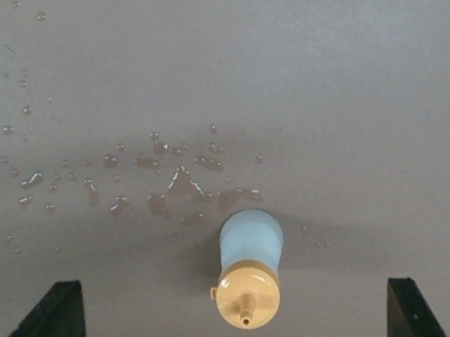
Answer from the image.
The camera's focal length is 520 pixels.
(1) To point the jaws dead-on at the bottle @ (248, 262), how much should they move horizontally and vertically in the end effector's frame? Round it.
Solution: 1 centimetre to the left, 11 centimetres down.
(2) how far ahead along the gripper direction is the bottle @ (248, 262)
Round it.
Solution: About 27 centimetres.
